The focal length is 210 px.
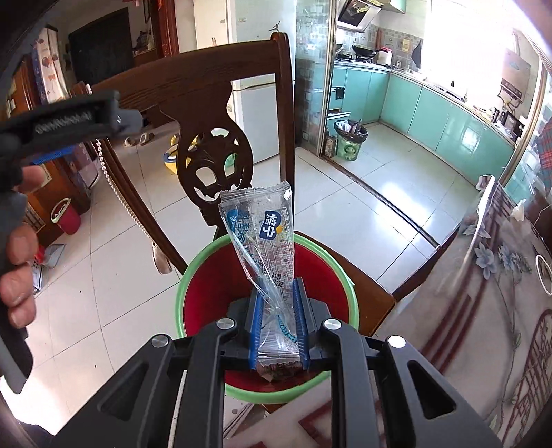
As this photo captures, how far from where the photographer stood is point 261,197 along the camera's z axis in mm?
122

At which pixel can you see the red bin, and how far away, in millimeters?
(204,303), 317 millimeters

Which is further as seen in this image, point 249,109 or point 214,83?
point 249,109

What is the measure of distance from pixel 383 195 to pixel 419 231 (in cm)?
36.8

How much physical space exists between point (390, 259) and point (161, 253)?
1.10 meters

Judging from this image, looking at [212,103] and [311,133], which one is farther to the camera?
[311,133]

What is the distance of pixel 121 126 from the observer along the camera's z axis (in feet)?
0.29

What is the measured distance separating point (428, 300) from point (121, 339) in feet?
3.98

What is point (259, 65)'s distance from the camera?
0.32 m

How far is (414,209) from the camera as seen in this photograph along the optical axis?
129.1 cm

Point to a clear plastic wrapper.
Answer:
(267, 248)

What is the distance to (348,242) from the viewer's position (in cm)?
113.2

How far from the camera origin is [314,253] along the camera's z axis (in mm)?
314

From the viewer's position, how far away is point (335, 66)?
4.300 ft

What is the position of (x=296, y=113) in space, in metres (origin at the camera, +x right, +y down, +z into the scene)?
(0.163, -0.998, 1.583)

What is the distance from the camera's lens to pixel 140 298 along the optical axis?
912 mm

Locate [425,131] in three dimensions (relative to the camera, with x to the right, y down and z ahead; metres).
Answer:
(1.709, -1.165, 1.794)

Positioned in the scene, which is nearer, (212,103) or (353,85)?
(212,103)

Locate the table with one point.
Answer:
(489,310)

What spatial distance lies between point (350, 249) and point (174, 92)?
1.06 meters
